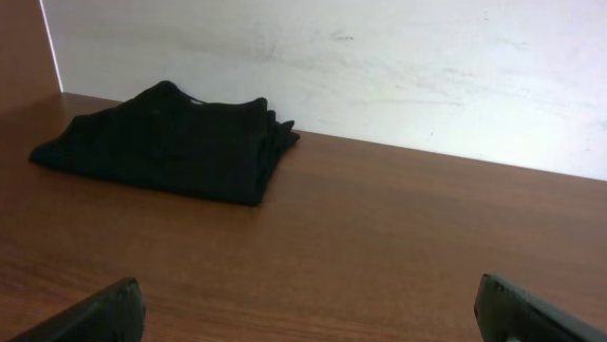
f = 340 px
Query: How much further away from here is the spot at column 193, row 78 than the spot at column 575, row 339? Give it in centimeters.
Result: About 57.5 centimetres
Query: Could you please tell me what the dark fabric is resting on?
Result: On the brown wooden surface.
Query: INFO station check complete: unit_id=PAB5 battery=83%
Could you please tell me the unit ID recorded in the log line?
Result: PAB5
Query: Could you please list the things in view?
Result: A folded black cloth, a brown wooden surface, a white wall-like panel and the dark tips of a gripper are in view.
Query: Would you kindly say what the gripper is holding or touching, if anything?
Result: The gripper isn't holding or touching anything that can be seen.
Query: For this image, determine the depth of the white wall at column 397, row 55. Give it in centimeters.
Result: About 55.8 centimetres
